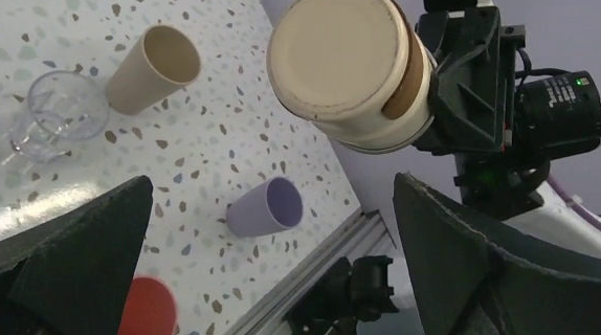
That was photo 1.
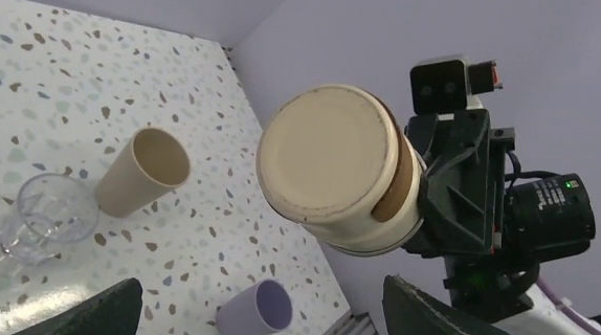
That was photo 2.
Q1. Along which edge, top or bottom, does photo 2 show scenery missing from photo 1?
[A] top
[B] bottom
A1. [A]

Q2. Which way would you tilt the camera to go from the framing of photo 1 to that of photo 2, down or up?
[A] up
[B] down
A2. [A]

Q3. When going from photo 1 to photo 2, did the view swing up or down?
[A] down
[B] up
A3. [B]

